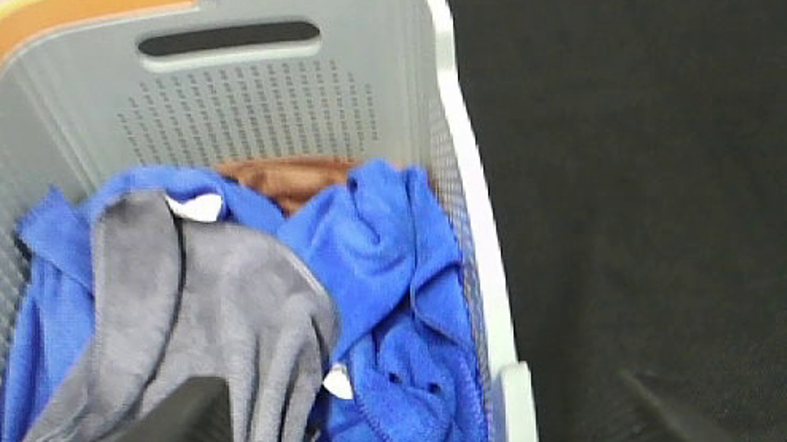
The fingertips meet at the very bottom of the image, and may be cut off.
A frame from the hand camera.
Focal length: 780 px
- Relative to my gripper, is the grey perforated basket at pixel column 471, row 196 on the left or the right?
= right
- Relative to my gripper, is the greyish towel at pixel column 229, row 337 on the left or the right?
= left
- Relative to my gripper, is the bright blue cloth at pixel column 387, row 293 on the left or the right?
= left
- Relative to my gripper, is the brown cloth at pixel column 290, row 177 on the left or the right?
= left
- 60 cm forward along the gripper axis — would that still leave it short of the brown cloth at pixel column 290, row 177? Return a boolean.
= False
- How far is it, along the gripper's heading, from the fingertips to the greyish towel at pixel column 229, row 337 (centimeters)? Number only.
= 26.0
